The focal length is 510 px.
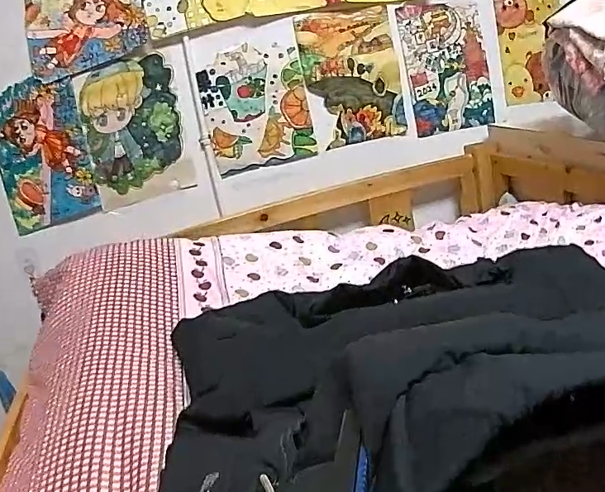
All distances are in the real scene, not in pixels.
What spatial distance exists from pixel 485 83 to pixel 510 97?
96 millimetres

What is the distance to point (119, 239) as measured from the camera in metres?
1.254

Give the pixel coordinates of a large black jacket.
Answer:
(563,347)

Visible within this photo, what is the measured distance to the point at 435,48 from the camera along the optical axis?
1296 mm

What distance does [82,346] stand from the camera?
0.566m

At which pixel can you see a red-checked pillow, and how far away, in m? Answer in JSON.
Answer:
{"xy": [100, 382], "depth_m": 0.498}

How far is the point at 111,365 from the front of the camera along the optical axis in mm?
522

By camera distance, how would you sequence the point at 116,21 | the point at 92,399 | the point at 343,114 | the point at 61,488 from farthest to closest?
1. the point at 343,114
2. the point at 116,21
3. the point at 92,399
4. the point at 61,488

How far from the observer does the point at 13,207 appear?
117.1cm

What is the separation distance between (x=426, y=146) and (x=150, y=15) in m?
0.816

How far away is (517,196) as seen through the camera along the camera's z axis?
1268mm

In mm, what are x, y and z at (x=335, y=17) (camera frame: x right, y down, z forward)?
(67, -589, 1222)

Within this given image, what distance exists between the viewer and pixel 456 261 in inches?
30.39

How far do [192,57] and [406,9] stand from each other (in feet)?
1.867

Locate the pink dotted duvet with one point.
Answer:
(563, 231)

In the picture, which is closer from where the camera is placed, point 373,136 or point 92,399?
point 92,399

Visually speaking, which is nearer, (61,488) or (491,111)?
(61,488)

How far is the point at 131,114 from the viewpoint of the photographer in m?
1.184

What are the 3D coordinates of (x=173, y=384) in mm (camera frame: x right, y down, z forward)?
(-136, 137, 499)

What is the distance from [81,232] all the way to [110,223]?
83 mm
